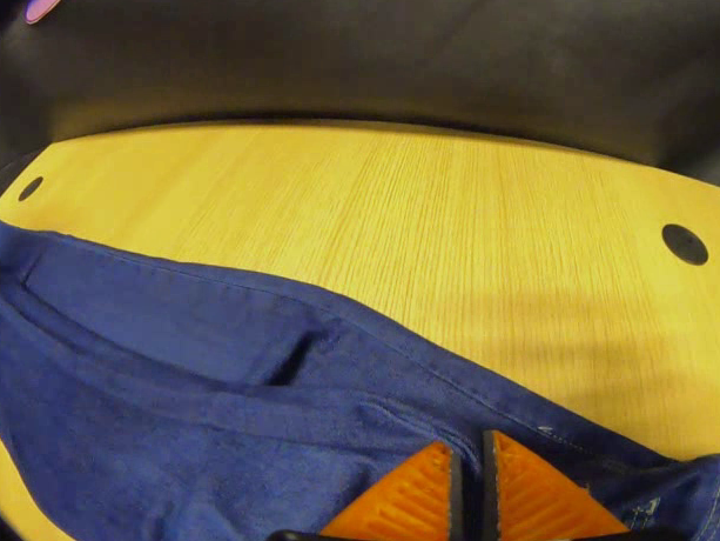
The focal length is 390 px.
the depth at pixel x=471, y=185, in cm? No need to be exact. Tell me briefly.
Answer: It's 31 centimetres away.
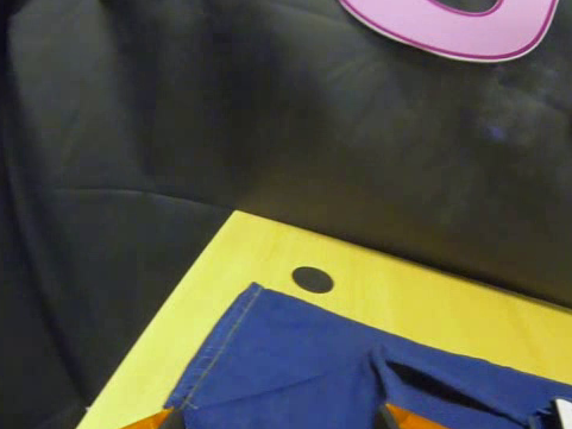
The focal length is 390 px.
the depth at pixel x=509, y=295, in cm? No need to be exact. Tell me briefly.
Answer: It's 54 centimetres away.
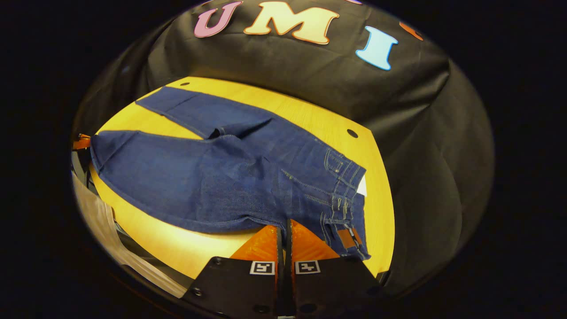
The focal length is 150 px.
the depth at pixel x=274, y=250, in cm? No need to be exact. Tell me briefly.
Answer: It's 9 centimetres away.
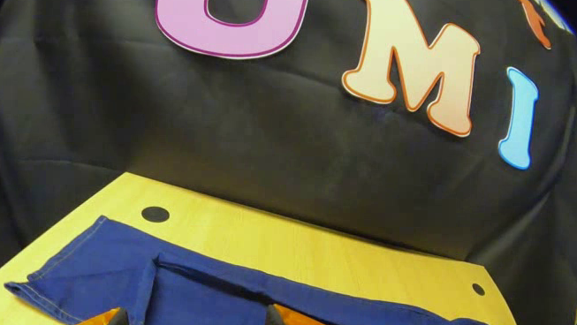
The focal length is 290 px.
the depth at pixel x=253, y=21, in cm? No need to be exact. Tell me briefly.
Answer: It's 45 centimetres away.
